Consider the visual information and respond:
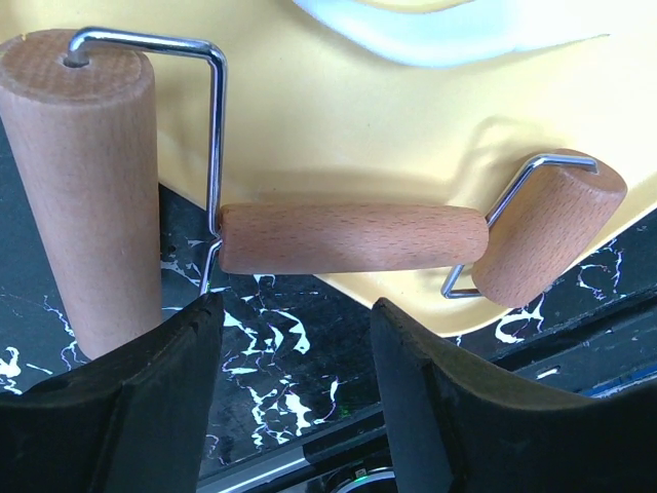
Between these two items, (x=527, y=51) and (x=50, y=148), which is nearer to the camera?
(x=50, y=148)

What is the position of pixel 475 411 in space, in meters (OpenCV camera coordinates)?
(0.020, 0.023, 0.062)

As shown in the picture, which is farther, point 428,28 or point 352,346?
point 352,346

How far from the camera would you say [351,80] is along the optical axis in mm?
136

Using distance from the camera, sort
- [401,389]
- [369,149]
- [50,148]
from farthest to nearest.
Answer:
[369,149]
[401,389]
[50,148]

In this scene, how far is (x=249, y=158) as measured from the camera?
144 millimetres

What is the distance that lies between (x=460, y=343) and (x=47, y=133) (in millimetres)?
216

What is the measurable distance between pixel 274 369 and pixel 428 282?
87 mm

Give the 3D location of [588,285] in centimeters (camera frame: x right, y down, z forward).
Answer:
(13.3, 2.0, 23.3)

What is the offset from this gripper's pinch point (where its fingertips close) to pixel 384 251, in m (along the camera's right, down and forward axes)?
(0.029, -0.018, -0.006)

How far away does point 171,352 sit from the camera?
3.60 inches

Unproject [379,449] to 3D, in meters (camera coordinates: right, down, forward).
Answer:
(0.034, 0.135, 0.295)

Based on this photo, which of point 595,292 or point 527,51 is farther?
point 595,292

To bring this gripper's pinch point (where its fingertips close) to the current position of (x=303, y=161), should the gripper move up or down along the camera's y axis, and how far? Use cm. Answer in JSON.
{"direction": "up", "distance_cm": 4.7}

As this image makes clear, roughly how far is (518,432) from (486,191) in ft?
0.451

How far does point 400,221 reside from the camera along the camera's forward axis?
14.4 centimetres

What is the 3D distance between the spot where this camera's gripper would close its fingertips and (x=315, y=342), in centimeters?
7.2

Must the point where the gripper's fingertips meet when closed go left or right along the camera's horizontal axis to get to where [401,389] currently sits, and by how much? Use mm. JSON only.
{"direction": "right", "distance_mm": 28}

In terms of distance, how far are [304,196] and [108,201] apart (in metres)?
0.074

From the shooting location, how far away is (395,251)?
14.4 cm

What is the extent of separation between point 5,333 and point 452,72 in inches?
7.63

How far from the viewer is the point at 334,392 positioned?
9.66 inches

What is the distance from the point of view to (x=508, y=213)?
163mm

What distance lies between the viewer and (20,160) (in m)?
0.088

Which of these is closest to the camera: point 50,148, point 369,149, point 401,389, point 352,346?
point 50,148

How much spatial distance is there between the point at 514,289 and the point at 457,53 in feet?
0.298

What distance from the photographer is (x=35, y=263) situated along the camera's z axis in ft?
0.503
